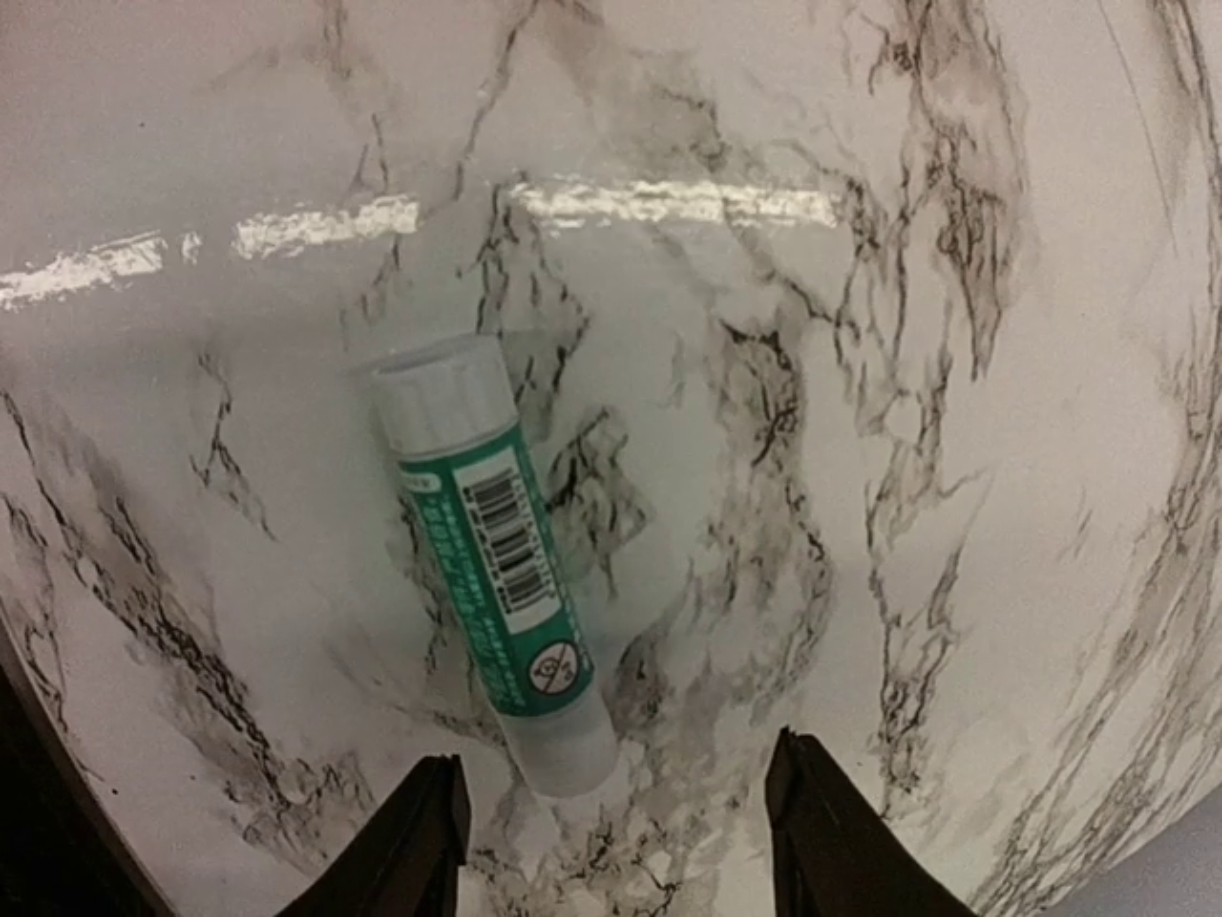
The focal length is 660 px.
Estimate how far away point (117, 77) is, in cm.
7.7
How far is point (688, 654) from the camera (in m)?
0.129
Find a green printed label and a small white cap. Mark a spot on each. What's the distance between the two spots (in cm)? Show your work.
Green printed label: pixel (478, 497), depth ~ 9.1 cm
Small white cap: pixel (443, 396), depth ~ 8.6 cm
Difference in the image plane ~ 1.4 cm
Depth difference = 9.1 - 8.6 = 0.5 cm
Distance = sqrt(difference in the image plane**2 + depth difference**2) = sqrt(1.4**2 + 0.5**2) = 1.5 cm
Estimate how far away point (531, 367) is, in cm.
10.6
